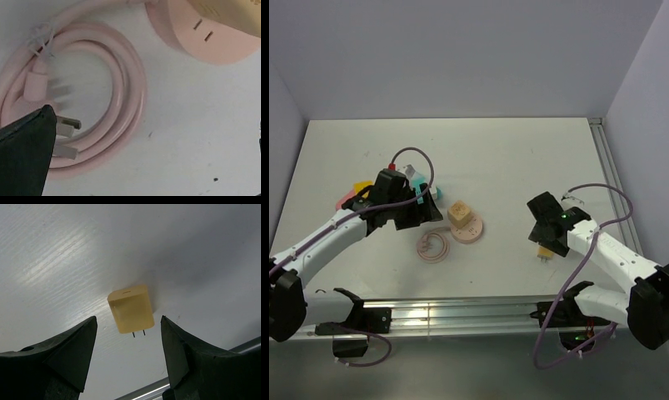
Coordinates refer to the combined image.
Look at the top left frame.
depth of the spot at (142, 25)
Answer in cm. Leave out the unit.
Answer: 25.5
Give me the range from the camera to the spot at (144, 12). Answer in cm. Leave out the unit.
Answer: 25.2
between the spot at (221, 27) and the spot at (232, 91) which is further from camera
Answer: spot at (232, 91)
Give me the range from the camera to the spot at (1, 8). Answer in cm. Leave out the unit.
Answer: 21.3
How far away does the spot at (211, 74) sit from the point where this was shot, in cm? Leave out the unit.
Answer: 29.7
